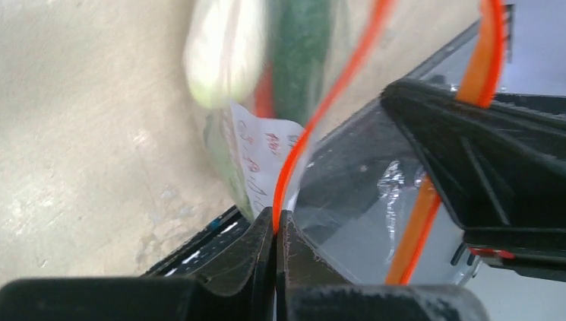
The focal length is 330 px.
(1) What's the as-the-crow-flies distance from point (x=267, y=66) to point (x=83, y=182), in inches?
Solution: Around 6.9 in, point to point.
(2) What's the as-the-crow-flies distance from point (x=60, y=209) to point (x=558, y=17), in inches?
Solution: Around 26.2 in, point to point.
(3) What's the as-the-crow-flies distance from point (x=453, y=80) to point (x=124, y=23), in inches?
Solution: Around 17.6 in, point to point.
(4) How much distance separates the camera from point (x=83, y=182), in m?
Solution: I'd estimate 0.252 m.
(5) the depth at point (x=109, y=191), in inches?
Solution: 10.4 in.
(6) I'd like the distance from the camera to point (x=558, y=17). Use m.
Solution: Point (x=558, y=17) sits about 0.467 m away.
